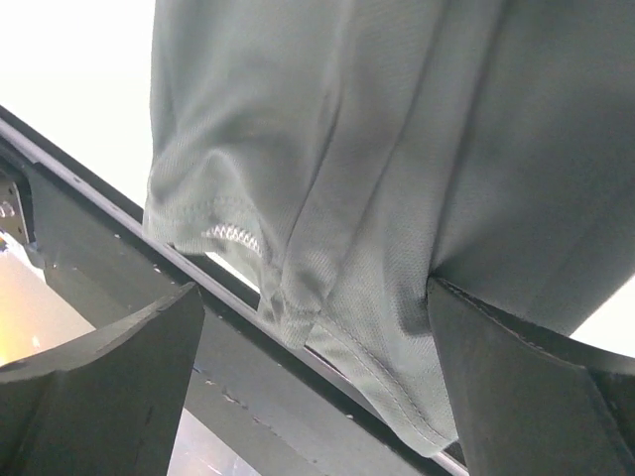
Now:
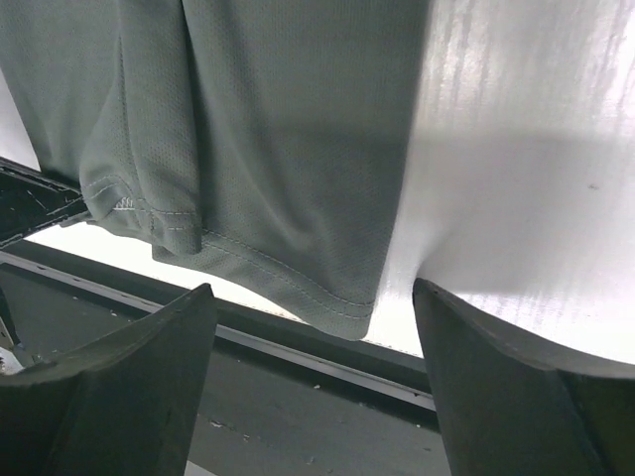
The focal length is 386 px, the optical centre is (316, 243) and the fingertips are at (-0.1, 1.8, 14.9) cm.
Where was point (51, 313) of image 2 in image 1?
[81, 236]
